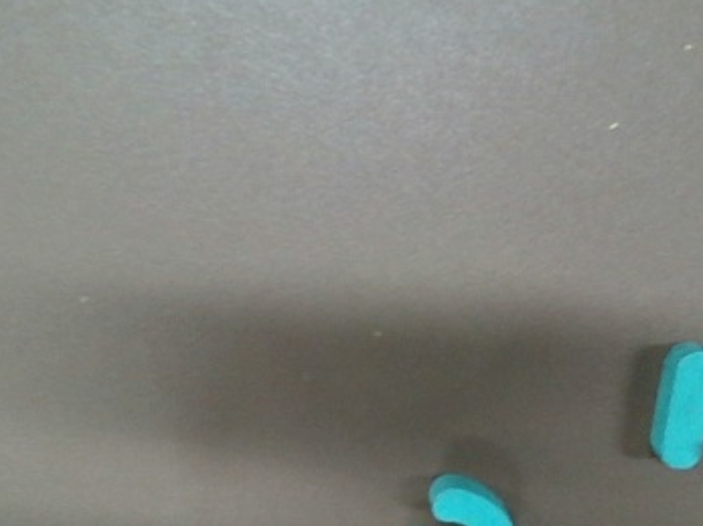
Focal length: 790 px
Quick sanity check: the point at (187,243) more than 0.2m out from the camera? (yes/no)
No
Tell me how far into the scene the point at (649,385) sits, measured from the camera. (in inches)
6.2in
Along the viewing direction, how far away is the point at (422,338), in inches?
6.3in
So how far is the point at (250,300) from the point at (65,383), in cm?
4.2cm
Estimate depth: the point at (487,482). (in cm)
16.2cm
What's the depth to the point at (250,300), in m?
0.161m
